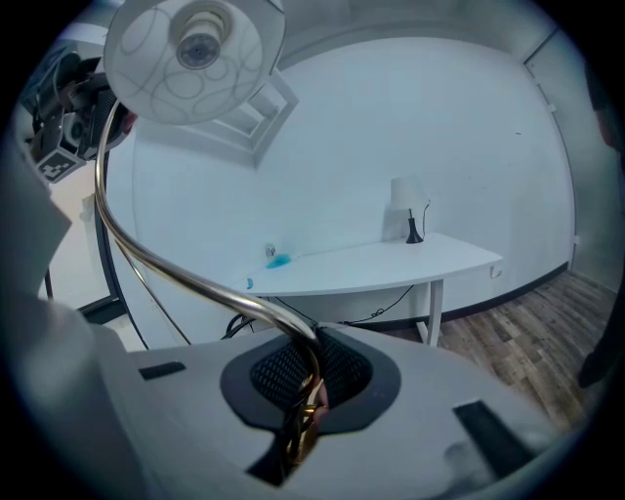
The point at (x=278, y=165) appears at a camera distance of 105.3cm.
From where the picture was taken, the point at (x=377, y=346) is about 6.7cm away.
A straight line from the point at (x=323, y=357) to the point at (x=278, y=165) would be 124.1cm long.
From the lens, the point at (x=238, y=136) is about 95.9cm away.
